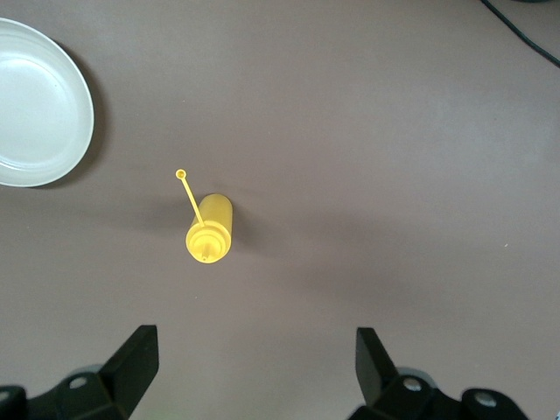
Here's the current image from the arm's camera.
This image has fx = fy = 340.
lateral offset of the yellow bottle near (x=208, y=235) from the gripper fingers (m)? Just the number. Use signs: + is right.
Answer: -0.064
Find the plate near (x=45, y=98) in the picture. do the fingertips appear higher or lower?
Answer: lower
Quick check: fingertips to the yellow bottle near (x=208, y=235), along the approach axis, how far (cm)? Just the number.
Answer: 19.2
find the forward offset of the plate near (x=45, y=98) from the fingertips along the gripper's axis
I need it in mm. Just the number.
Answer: 294
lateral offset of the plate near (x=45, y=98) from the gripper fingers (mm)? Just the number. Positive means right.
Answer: -292
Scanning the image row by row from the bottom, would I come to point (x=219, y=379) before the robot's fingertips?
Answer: yes
